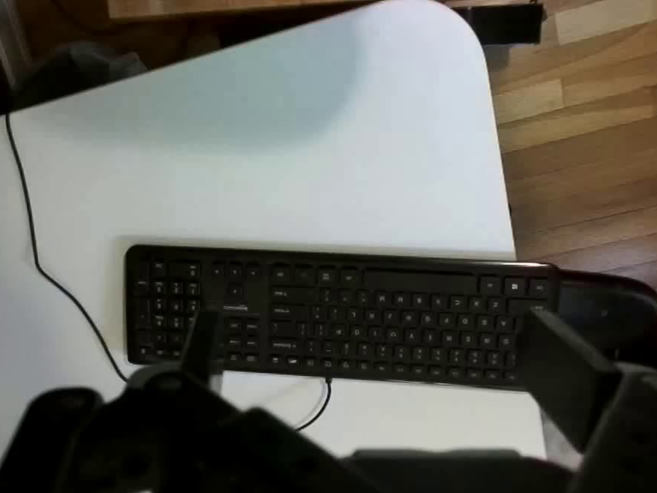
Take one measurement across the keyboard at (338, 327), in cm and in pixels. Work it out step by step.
Real size ≈ 13.4 cm
Opposite edges: (336, 377), (342, 254)
Size in the image = √((342 − 336)² + (377 − 254)²) = 123 px
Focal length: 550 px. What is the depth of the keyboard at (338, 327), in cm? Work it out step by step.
Distance = focal length × real size / size in the image = 550 × 13.4 / 123 = 59.9 cm
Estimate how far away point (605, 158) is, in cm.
120.2
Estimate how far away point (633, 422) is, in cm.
9.6
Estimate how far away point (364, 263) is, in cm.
56.5
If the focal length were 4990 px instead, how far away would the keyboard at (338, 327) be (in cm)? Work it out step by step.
Distance = focal length × real size / size in the image = 4990 × 13.4 / 123 = 543.6 cm
